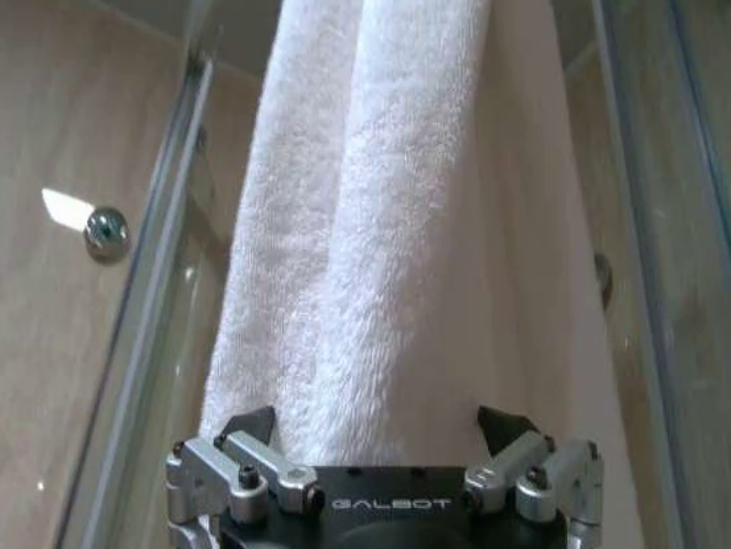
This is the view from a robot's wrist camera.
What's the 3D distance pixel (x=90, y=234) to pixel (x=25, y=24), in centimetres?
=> 44.0 centimetres.
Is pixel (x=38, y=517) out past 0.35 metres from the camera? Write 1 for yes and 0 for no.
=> 1
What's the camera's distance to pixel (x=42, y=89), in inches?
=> 37.7 inches.
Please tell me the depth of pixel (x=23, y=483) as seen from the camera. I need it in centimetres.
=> 75.8 centimetres.
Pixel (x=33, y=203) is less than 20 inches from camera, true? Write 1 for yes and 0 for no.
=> 0
